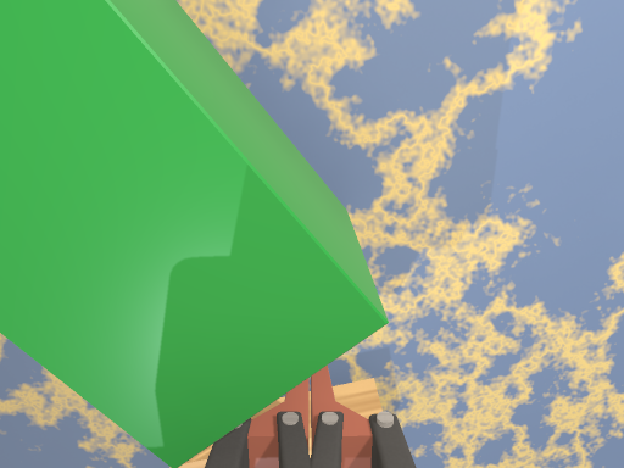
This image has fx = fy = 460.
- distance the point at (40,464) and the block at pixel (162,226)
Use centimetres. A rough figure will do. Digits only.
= 18
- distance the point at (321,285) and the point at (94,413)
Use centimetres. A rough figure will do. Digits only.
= 15
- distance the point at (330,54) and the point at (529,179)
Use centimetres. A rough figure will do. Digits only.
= 8
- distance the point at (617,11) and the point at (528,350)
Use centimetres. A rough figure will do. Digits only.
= 12
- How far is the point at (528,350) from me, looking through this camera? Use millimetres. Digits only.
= 184
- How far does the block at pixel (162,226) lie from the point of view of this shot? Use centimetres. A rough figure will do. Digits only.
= 8
